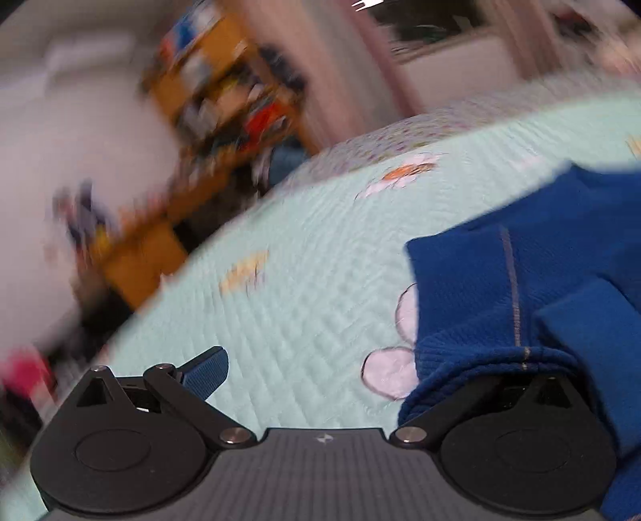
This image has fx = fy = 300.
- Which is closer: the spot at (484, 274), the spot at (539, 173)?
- The spot at (484, 274)
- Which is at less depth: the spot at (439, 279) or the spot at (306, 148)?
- The spot at (439, 279)
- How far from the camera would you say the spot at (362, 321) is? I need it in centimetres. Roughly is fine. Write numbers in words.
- Twenty-two centimetres
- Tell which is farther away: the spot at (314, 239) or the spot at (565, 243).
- The spot at (314, 239)
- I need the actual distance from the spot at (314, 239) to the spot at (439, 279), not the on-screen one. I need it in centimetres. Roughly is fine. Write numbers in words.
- Twenty-five centimetres
